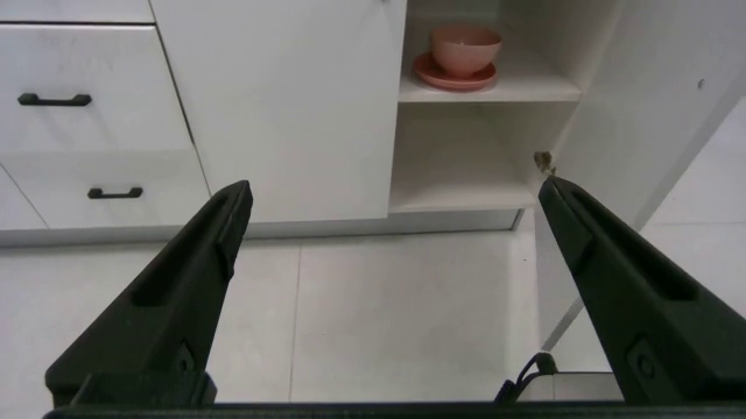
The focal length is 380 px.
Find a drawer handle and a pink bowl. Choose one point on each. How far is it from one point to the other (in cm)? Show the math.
Drawer handle: pixel (29, 99), depth ≈ 63.2 cm
Pink bowl: pixel (455, 54), depth ≈ 73.5 cm
Offset in the image plane ≈ 73.7 cm
Depth offset = 73.5 − 63.2 = 10.3 cm
Distance = √(offset in the image plane² + depth offset²) = √(73.7² + 10.3²) = 74.4 cm
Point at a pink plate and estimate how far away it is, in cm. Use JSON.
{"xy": [428, 70], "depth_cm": 76.9}
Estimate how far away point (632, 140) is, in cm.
66.6
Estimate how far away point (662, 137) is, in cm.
61.4
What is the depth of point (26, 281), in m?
0.871
